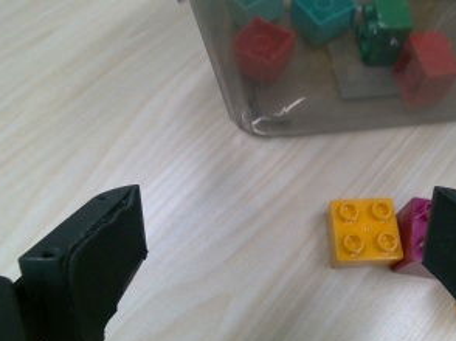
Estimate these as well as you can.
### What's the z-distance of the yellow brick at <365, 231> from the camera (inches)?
6.5 in

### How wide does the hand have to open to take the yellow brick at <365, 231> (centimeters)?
3.3 cm

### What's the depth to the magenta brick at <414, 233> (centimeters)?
15.6 cm

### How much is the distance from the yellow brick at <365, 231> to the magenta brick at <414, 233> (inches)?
0.9 in

